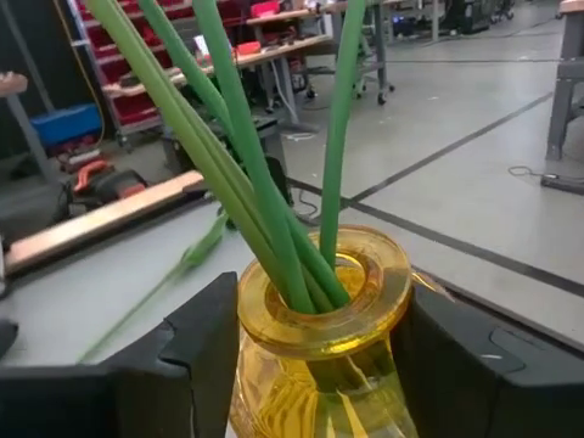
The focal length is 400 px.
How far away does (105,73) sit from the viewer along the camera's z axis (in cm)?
371.9

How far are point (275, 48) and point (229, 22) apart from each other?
1.133 metres

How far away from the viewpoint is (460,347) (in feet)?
0.225

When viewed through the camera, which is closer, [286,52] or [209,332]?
[209,332]

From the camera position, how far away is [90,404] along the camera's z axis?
34 mm

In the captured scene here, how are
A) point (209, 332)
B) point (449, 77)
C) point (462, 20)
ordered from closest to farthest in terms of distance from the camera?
point (209, 332)
point (449, 77)
point (462, 20)

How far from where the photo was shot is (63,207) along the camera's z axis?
158.5cm

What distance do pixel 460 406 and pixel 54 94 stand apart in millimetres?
4620

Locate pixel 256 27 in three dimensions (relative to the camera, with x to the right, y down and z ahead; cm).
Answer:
(-36.3, -193.0, 394.1)

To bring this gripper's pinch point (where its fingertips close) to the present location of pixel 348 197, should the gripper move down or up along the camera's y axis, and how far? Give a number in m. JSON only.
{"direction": "up", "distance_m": 0.147}

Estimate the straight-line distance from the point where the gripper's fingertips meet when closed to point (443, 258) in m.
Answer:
1.759

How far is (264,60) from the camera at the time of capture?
3040mm

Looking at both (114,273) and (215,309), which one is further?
(114,273)

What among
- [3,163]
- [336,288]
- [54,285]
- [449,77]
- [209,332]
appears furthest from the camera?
[449,77]

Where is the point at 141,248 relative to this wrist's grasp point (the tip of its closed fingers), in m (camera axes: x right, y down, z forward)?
(-0.191, 0.017, 0.364)

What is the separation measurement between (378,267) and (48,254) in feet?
1.626

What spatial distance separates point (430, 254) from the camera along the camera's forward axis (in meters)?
1.765

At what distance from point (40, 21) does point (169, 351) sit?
464.0 cm

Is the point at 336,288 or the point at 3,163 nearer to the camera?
the point at 336,288

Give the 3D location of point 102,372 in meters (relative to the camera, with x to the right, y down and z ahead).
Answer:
(-0.017, 0.014, 0.035)

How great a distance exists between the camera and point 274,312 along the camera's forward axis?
0.095m

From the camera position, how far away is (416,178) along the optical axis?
96.49 inches

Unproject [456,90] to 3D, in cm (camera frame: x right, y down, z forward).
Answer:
(161.5, -126.0, 388.4)

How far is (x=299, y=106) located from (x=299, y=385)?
4.270 metres

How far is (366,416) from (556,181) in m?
2.454

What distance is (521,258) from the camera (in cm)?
164.5

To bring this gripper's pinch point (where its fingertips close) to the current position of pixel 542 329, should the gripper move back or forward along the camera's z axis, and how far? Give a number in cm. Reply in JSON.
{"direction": "forward", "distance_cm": 15.7}
